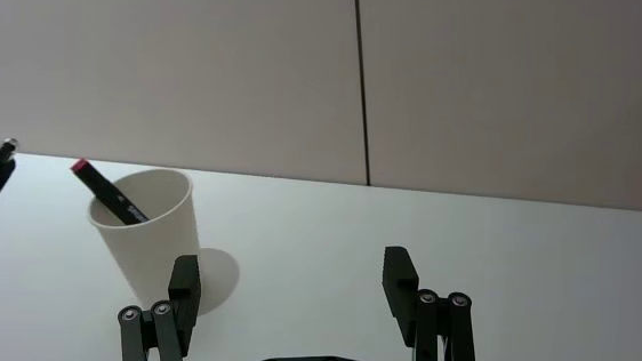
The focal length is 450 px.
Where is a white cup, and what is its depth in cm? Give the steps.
Pixel: (144, 249)
Opposite edges: (113, 257), (193, 208)
Apparent size = sqrt((193 - 113)**2 + (257 - 208)**2) = 94 px
Physical size ~ 8.2 cm
Depth = focal length * physical size / apparent size = 450 * 8.2 / 94 = 39.3 cm
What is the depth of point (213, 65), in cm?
56.4
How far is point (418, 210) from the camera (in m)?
0.538
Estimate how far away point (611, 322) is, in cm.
38.6
